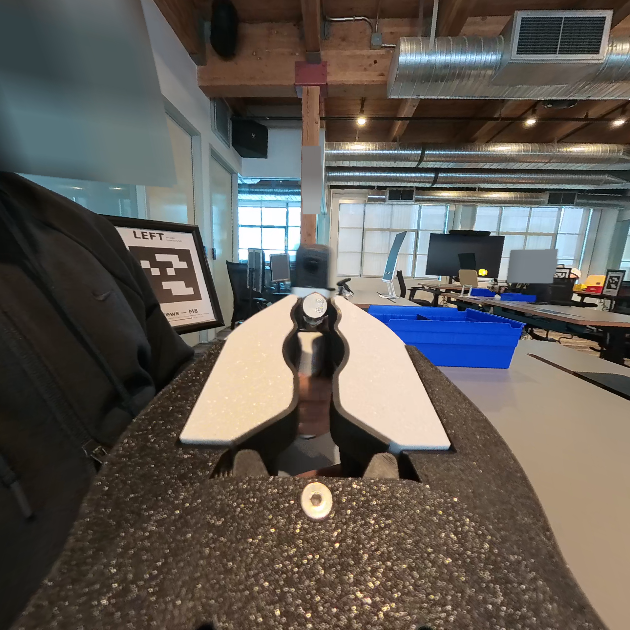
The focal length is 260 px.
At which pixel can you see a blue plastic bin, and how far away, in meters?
(450, 337), 0.547 meters

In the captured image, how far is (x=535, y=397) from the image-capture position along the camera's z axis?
0.441 meters

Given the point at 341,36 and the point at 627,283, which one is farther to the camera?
the point at 627,283

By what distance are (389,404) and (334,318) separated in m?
0.046

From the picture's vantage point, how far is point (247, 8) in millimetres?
2557

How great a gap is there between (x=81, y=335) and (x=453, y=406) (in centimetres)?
26.4

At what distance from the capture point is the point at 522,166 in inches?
175.62

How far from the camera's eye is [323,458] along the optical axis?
0.283 m

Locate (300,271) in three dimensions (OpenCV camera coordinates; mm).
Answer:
(-17, -49, 293)

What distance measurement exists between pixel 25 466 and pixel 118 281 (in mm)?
217

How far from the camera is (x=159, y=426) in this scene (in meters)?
0.065

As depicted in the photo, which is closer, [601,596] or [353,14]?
[601,596]

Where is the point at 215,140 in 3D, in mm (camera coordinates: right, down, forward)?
(-1253, -2183, 3315)

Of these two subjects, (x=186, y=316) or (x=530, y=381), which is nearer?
(x=530, y=381)

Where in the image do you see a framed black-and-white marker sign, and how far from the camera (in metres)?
(167, 272), 0.697 metres

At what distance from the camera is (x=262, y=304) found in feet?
7.461

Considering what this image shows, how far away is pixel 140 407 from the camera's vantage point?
0.251 meters

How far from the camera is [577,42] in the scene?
77.28 inches

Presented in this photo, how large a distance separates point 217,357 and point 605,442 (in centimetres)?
48.2
